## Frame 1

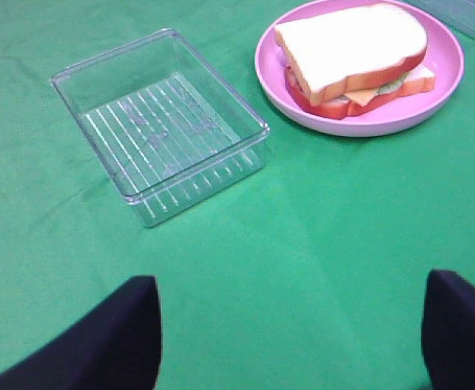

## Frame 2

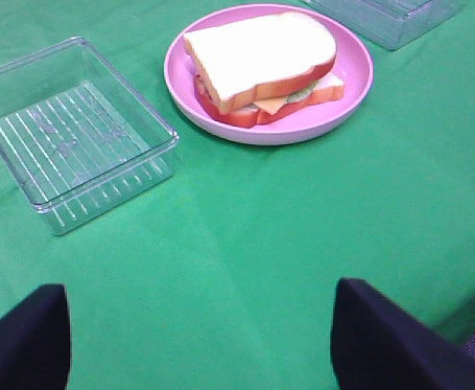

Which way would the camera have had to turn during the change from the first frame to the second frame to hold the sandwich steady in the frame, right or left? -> Left.
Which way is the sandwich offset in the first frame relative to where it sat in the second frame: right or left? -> Right.
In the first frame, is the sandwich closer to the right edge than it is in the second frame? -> Yes.
